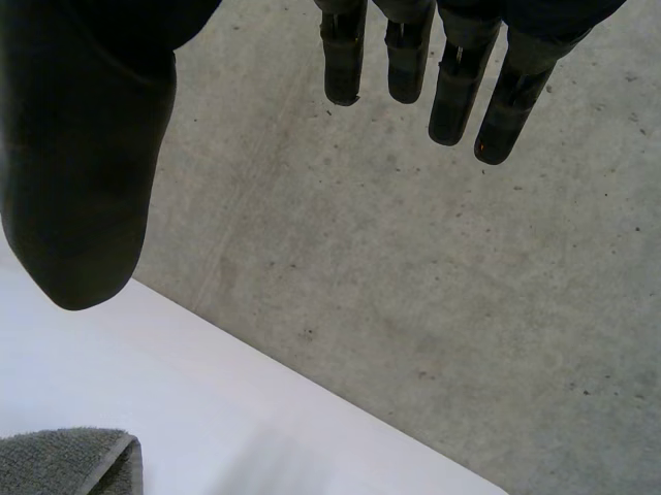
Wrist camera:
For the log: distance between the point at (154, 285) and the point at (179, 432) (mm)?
365 mm
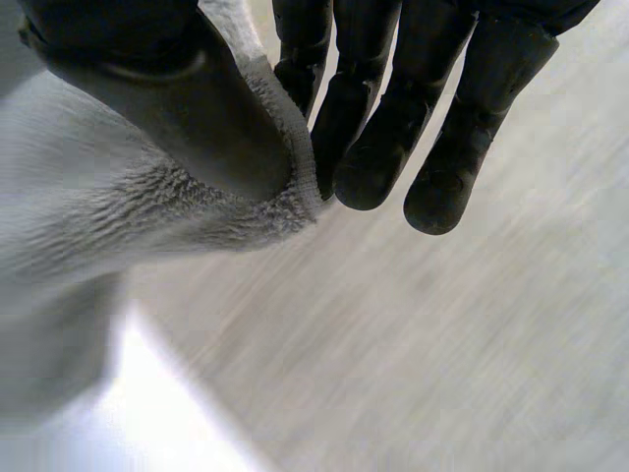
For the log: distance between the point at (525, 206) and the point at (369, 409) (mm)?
379 mm
